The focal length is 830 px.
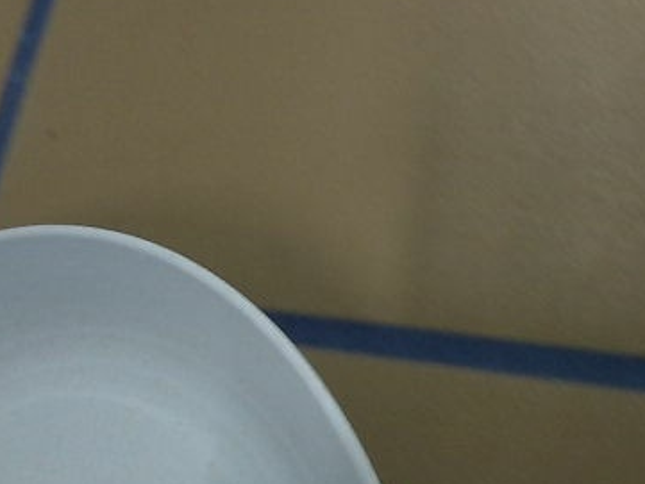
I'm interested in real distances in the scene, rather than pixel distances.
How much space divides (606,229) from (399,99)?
0.256 ft

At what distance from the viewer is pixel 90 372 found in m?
0.224

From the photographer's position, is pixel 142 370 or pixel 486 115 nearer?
pixel 142 370

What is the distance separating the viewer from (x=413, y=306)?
244mm

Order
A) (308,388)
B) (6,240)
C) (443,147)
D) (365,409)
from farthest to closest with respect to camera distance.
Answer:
(443,147) → (365,409) → (6,240) → (308,388)

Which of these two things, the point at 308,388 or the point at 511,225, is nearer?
the point at 308,388

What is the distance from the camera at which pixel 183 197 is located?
27.4 cm

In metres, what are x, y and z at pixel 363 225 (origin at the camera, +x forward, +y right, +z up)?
(0.257, 0.013, 0.005)

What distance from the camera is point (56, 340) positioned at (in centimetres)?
22.4

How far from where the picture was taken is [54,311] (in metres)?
0.221

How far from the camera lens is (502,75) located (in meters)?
0.264

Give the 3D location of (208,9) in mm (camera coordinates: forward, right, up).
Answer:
(297, -40, 82)

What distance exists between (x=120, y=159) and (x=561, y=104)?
0.146 m

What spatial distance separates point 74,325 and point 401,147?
11.3 cm

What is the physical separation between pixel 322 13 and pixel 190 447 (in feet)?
0.506

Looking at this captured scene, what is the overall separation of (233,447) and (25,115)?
15.7cm

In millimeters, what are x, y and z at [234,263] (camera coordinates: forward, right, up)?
(262, -28, -7)

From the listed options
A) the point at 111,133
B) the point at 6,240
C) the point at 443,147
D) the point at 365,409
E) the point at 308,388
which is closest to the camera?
the point at 308,388

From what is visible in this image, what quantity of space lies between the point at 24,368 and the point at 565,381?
0.492 feet

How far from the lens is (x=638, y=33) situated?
25.8 centimetres

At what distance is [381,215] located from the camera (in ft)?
0.842

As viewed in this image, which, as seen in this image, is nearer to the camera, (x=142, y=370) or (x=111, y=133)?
(x=142, y=370)

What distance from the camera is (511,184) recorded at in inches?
9.87
